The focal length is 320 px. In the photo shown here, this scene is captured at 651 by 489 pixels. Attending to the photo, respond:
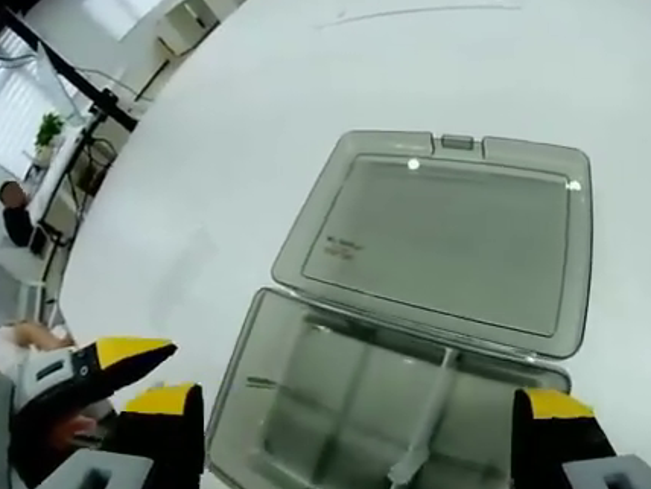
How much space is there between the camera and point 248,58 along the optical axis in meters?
0.46

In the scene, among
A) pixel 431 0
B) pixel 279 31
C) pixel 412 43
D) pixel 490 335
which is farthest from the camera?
pixel 279 31

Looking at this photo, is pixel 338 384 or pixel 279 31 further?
pixel 279 31

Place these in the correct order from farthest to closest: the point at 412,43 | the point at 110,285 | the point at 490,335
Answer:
1. the point at 110,285
2. the point at 412,43
3. the point at 490,335

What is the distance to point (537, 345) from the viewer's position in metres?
0.11

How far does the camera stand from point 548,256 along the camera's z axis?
0.13m

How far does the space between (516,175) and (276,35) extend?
47.8 centimetres

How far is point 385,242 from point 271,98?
0.27m

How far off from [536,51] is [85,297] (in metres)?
0.67

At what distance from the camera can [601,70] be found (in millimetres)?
170

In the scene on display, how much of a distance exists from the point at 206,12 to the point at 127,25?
1198 mm

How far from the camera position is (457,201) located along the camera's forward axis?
0.548ft

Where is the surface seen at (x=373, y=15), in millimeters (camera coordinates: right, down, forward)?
(56, -310, 354)

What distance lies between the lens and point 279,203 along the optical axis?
0.27 metres

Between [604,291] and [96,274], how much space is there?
590 mm

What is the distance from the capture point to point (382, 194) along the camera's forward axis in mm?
190

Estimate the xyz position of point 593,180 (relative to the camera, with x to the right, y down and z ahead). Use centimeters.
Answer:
(16.9, -4.2, 15.0)

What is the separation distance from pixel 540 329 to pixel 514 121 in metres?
0.16

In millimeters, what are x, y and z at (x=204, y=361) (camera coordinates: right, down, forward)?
(-99, 93, 236)

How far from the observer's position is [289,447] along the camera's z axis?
0.17 m

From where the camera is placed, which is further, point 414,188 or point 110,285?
point 110,285

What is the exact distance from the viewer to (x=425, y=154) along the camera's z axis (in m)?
0.19

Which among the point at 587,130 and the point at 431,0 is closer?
the point at 587,130
